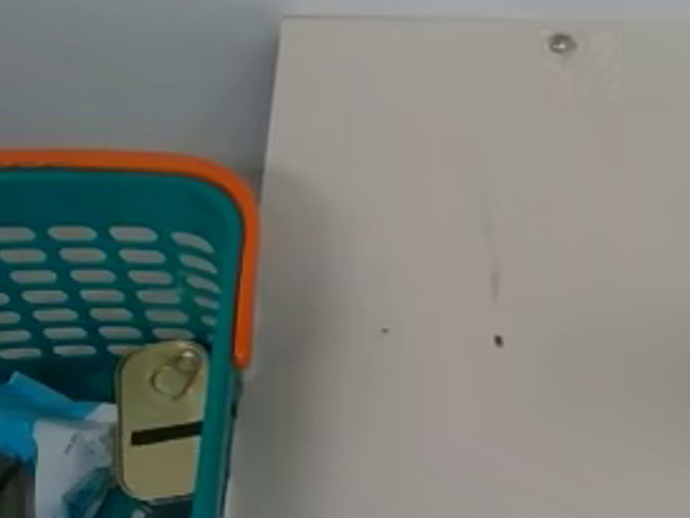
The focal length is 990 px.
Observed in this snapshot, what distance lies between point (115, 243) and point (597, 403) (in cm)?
27.3

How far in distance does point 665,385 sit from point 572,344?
51mm

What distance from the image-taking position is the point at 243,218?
1.553 feet

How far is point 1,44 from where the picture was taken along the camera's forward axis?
65.3 cm

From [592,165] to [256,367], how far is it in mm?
216

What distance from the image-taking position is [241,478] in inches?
18.36

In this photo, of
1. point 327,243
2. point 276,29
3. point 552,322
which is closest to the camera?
point 552,322

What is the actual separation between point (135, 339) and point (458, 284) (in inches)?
8.71

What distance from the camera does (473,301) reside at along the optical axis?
1.659 feet

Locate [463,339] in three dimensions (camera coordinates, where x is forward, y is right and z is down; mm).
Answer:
(494, 60, 41)

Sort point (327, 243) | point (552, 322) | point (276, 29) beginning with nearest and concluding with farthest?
1. point (552, 322)
2. point (327, 243)
3. point (276, 29)

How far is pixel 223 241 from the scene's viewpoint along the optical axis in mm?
515

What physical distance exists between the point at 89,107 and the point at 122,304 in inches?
6.33

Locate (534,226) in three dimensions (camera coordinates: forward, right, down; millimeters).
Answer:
(527, 102, -17)

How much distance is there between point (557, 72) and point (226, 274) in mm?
247

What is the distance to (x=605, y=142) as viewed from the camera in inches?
21.75

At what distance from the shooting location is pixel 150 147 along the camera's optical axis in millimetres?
720

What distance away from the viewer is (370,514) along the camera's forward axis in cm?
45.0

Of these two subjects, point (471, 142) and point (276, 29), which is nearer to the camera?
point (471, 142)

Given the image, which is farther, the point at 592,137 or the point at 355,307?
the point at 592,137

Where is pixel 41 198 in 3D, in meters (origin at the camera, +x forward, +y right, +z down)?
(0.536, -0.155, -0.030)

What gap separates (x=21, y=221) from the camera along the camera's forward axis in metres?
0.55

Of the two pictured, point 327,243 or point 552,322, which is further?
point 327,243
